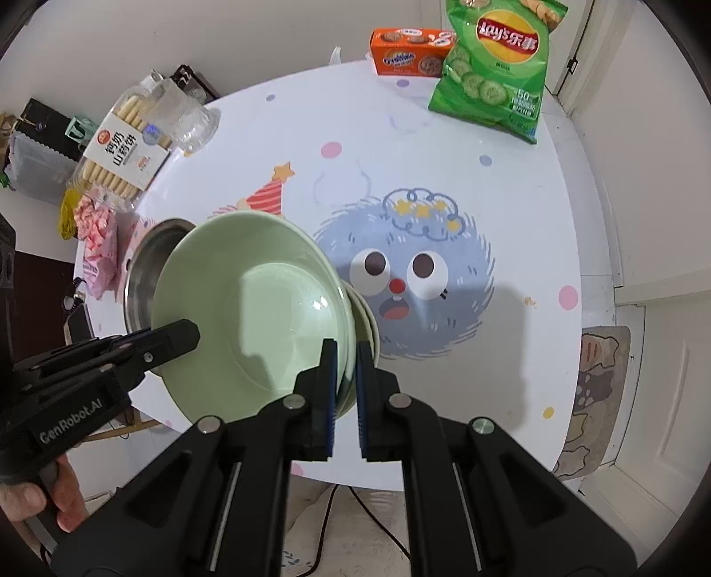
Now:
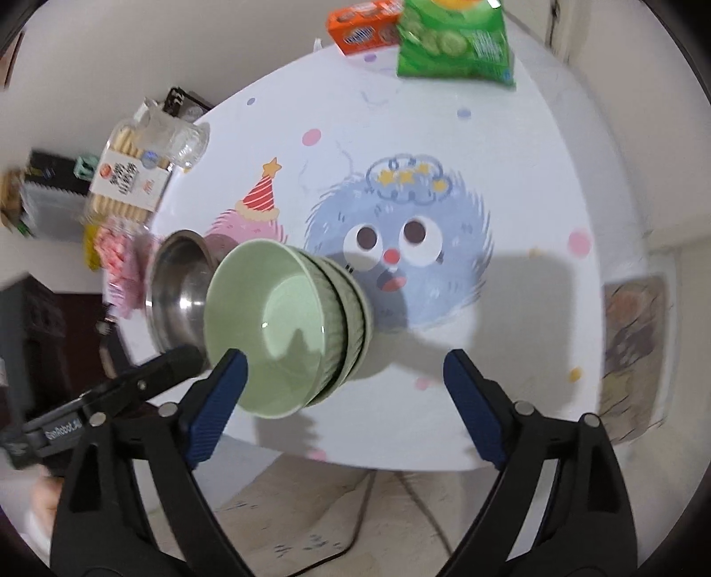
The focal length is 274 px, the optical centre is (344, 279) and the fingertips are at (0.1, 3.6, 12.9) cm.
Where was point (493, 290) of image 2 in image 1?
[487, 331]
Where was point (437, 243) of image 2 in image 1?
[442, 280]
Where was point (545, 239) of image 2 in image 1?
[539, 290]
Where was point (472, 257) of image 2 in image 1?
[473, 298]
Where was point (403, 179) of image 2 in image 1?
[419, 212]
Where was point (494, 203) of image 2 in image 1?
[501, 251]
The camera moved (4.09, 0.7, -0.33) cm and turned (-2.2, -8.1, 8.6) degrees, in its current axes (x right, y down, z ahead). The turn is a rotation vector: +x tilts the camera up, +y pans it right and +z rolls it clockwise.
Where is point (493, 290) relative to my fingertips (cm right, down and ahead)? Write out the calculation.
Same point in image 1: (487, 331)
Lens distortion: too large to triangulate
Depth by eye: about 20.7 cm
Right of the camera: about 12.6 cm
Down from the camera: about 1.0 cm
Offset = (right, down, depth) - fingertips = (12.6, 1.0, 20.7) - (0.1, 3.6, 12.9) = (12.5, -2.6, 7.8) cm
Between the fingers? no
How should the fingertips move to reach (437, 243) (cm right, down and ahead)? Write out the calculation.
Same point in image 1: (442, 280)
Lens distortion: small
With the camera's turn undone = (442, 280) rotated by (2.2, 8.1, -8.6) degrees = (487, 251)
Parallax in x = 487 - 437 = 50 px
Pixels from centre = 487 - 344 = 143 px
Depth = (focal length * move right - pixels from centre * move ahead) / parallax = (274 * 4.09 - 143 * (-0.33)) / 50 = (1120.66 - (-47.19)) / 50 = 1167.85 / 50 = 23.4 cm
Right of the camera: about 8.3 cm
Down from the camera: about -3.2 cm
Offset = (right, down, depth) - fingertips = (8.3, -3.2, 23.4) - (0.1, 3.6, 12.9) = (8.2, -6.8, 10.5) cm
Between the fingers? no
